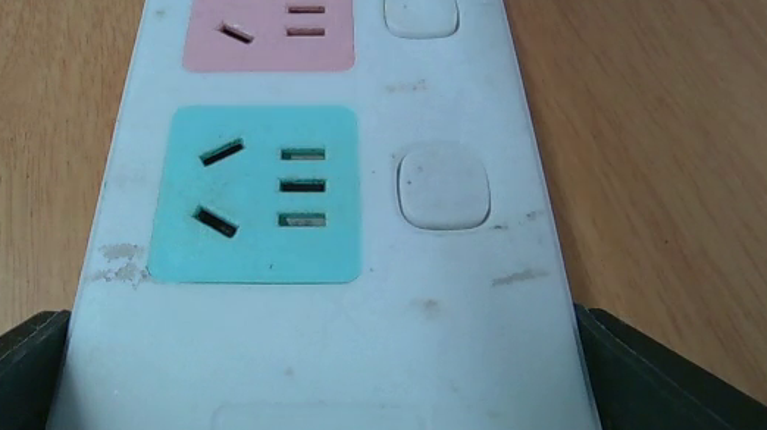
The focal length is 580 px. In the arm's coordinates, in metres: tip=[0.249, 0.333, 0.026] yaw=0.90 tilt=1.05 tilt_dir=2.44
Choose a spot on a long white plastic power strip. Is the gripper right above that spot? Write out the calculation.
Long white plastic power strip: at (437, 85)
Going straight down, the gripper lands at: (318, 344)
Offset right in the picture ≈ 0.022 m
Offset up in the picture ≈ 0.046 m
Picture right, in the arm's axes = (cos(yaw), sin(yaw)) = (cos(0.90), sin(0.90)) = (0.622, 0.783)
Picture up, in the arm's axes = (-sin(yaw), cos(yaw)) = (-0.783, 0.622)
Move = offset right × picture right + offset up × picture up = 0.022 × (0.622, 0.783) + 0.046 × (-0.783, 0.622) = (-0.022, 0.046) m
Target = tip + move = (0.249, 0.333) + (-0.022, 0.046) = (0.227, 0.379) m
Distance to move = √((-0.022)² + 0.046²) = 0.051 m
Lined up (within 0.02 m)? 0.051 ≥ 0.02, so no
